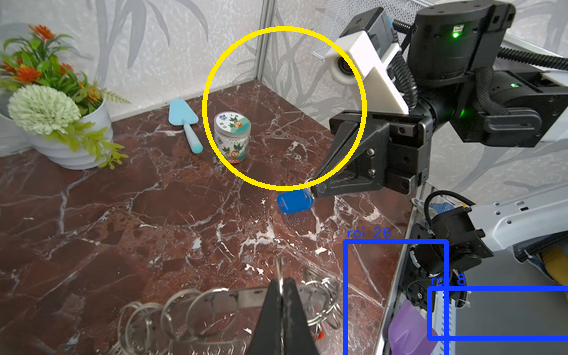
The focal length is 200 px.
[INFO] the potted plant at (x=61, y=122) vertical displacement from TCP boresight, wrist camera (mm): 25 up
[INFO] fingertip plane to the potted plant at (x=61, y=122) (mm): 226
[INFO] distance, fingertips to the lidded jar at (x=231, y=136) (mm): 394
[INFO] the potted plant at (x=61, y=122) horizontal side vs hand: left
